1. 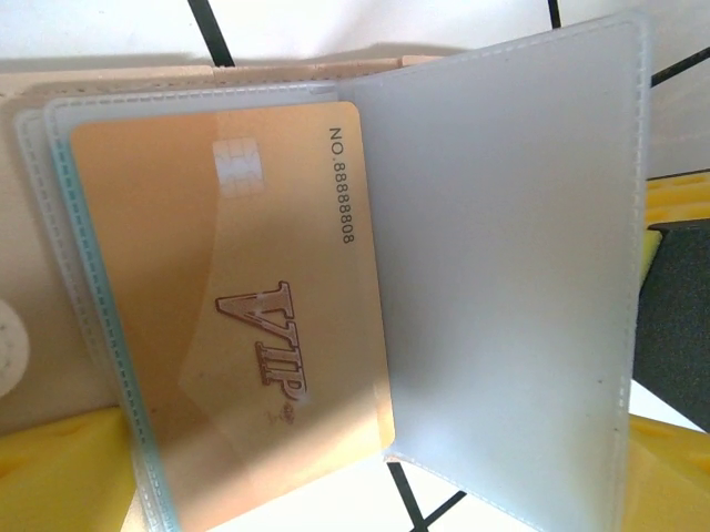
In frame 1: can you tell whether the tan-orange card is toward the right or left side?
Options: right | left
left
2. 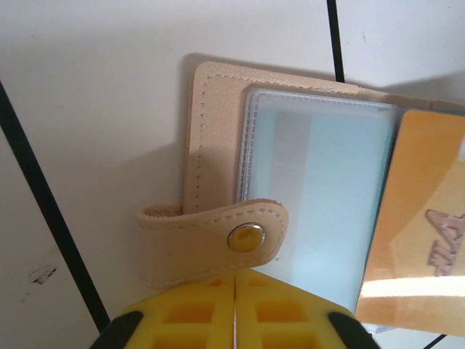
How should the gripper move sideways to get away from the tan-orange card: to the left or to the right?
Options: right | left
left
